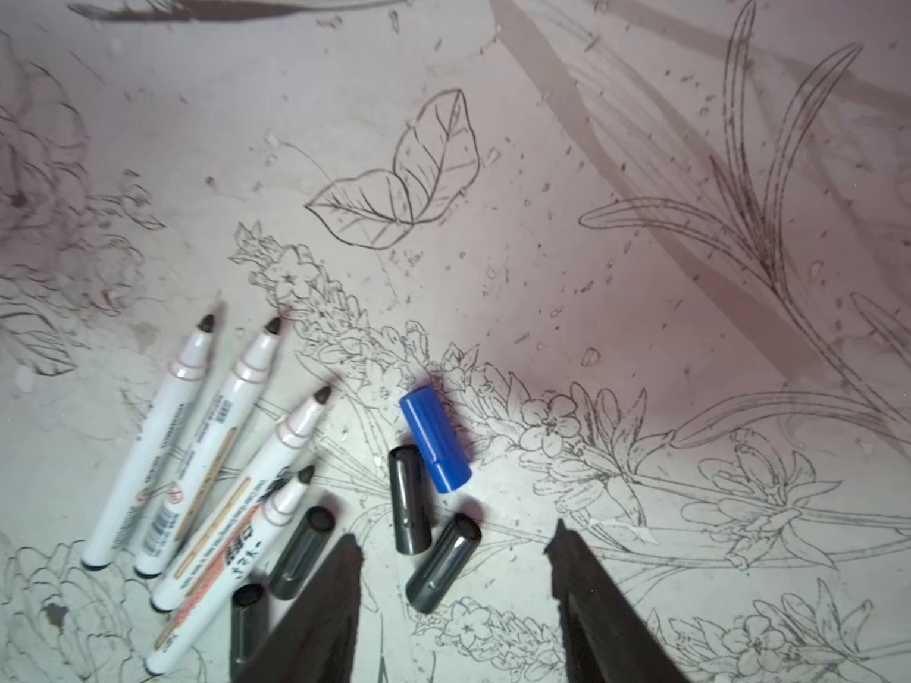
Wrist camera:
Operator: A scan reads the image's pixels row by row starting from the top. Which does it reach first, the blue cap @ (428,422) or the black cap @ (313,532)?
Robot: The blue cap.
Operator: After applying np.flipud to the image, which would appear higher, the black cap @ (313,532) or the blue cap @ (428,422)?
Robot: The black cap.
